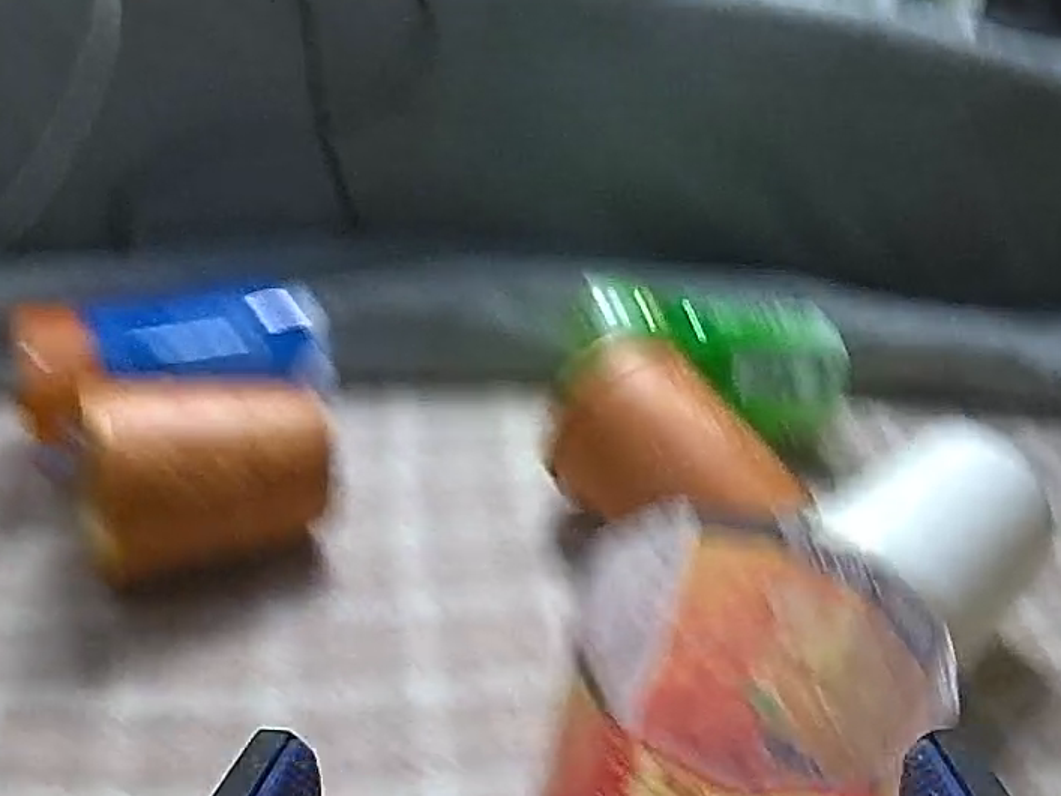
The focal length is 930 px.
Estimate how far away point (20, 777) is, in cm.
22.3
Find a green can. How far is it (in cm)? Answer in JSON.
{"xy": [775, 356], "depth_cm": 39.3}
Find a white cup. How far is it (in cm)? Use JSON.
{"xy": [958, 511], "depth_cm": 28.3}
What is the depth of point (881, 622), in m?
0.179
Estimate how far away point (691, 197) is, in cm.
45.8
